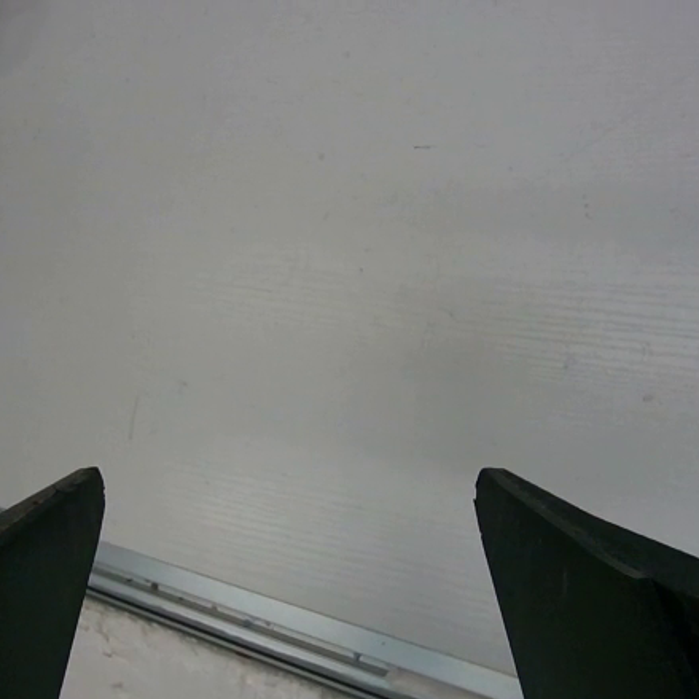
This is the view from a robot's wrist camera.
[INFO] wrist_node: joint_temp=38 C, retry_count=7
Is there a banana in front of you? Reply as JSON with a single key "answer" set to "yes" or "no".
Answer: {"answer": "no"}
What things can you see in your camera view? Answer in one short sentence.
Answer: I see a pale, faintly wood-grained surface, a metal strip along its edge, and my two dark gripper fingers.
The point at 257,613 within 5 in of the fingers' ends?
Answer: no
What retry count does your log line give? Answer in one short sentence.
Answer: The retry count is 7.
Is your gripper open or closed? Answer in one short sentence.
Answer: My gripper is open.
